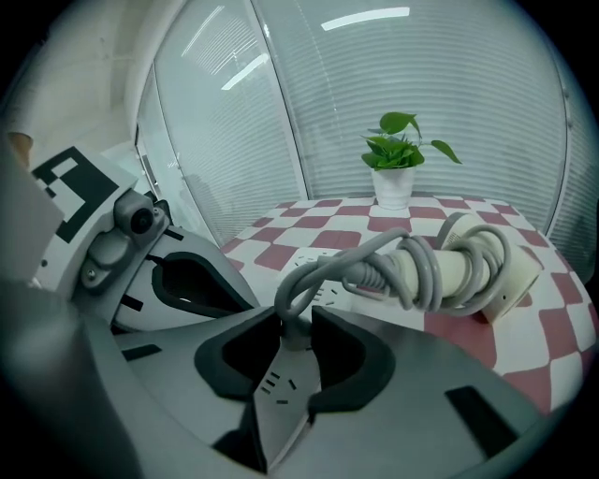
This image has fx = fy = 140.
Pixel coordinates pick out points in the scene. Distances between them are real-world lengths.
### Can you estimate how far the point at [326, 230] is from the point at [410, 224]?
approximately 17.1 centimeters

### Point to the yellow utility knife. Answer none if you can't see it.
none

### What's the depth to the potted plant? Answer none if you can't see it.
approximately 23.3 centimeters

